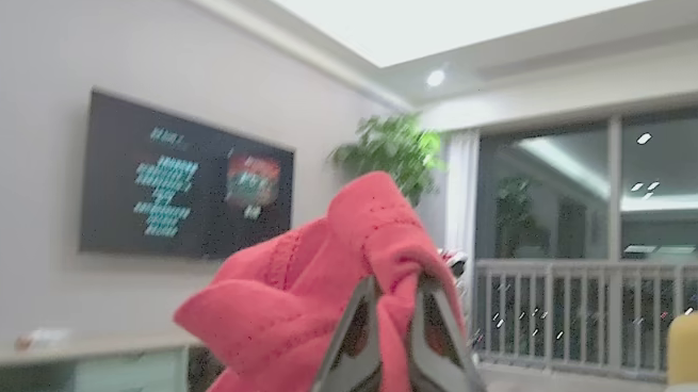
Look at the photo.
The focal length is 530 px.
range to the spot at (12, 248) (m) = 2.16
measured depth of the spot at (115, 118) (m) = 2.44
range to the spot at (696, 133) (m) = 3.35
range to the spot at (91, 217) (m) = 2.35
